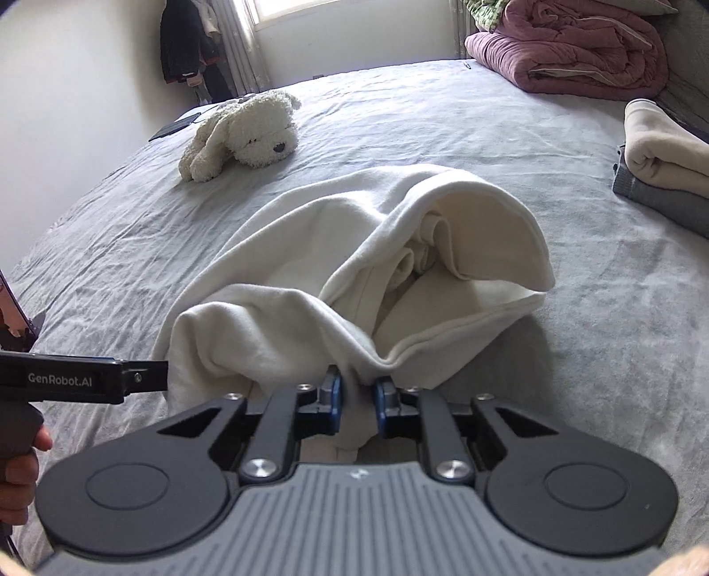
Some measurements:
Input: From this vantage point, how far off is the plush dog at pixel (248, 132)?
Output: 469 mm
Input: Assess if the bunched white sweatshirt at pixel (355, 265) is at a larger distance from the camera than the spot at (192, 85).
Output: no
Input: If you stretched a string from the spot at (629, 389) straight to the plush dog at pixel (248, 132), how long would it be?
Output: 570 mm
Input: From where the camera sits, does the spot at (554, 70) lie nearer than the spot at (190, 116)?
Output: yes
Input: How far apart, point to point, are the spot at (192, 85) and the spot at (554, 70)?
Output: 2428 mm
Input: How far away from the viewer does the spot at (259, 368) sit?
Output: 136 mm
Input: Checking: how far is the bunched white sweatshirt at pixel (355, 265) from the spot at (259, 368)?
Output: 63 mm
